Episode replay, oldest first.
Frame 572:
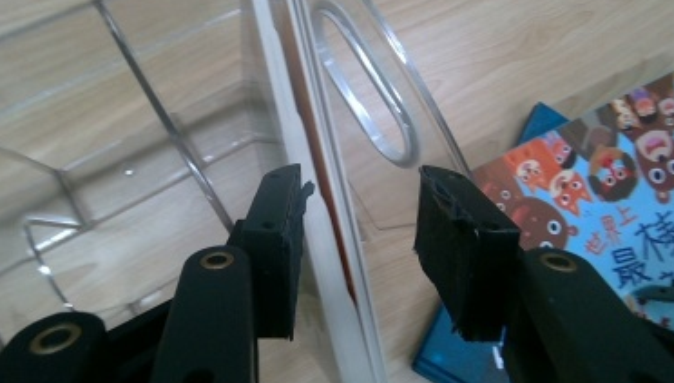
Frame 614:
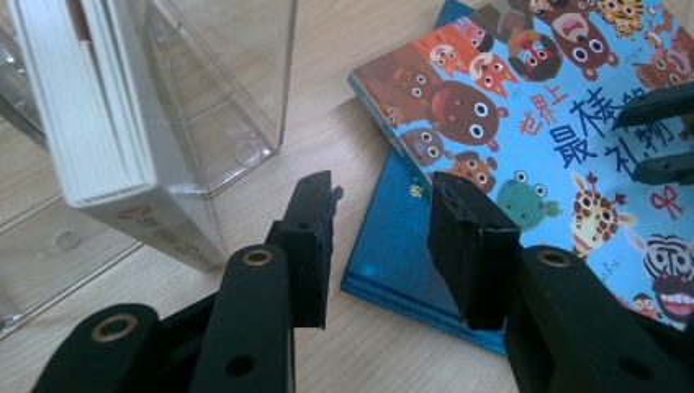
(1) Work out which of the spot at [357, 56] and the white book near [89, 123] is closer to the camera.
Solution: white book near [89, 123]
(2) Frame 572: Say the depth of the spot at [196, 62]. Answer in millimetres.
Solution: 274
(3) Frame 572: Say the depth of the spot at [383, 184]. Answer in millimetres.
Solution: 287
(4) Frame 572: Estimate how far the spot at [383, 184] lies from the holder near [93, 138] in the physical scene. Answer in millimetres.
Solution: 200
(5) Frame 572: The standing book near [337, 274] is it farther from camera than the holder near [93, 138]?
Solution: No
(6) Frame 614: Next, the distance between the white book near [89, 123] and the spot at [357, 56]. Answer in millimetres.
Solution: 205
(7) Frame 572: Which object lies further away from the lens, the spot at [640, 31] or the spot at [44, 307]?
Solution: spot at [640, 31]
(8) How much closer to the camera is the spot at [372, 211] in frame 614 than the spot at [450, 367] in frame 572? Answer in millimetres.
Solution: 60
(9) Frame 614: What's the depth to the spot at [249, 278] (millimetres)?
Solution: 68
